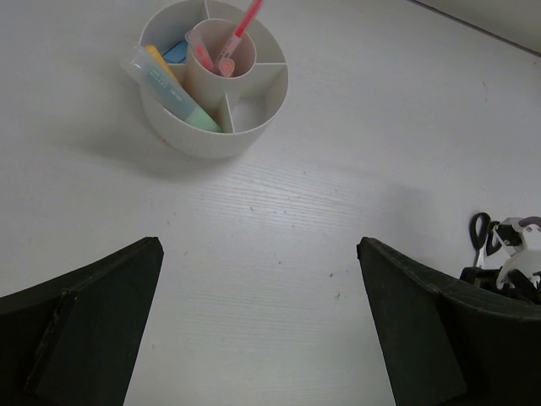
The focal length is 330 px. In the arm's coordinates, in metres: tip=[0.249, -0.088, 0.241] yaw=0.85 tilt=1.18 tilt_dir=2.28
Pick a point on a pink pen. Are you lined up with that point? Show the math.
Pink pen: at (233, 41)
Going straight down, the gripper lands at: (197, 275)
Gap right in the picture ~ 0.007 m
Gap up in the picture ~ 0.209 m
Picture right, in the arm's axes = (cos(yaw), sin(yaw)) = (cos(0.85), sin(0.85)) = (0.660, 0.751)
Picture up, in the arm's axes = (-sin(yaw), cos(yaw)) = (-0.751, 0.660)
Move = gap right * picture right + gap up * picture up = 0.007 * (0.660, 0.751) + 0.209 * (-0.751, 0.660) = (-0.152, 0.143) m
New position = tip + move = (0.249, -0.088) + (-0.152, 0.143) = (0.097, 0.055) m
Length of the move = sqrt((-0.152)**2 + 0.143**2) = 0.209 m
Lined up (within 0.02 m)? 0.209 >= 0.02, so no
